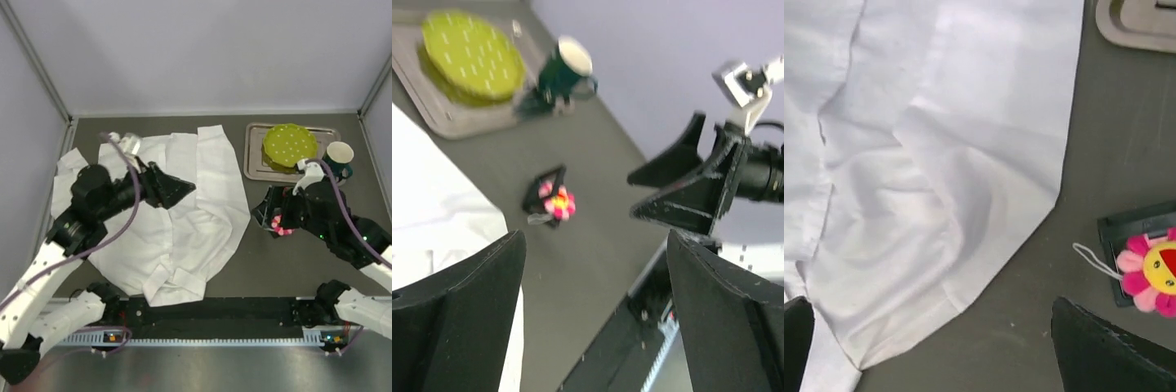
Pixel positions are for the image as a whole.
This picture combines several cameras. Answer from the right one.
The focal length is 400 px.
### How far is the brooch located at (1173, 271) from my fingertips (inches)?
8.6 inches

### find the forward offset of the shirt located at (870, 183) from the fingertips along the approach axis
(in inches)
9.4 inches

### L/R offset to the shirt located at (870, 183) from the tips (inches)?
Left by 2.7 inches

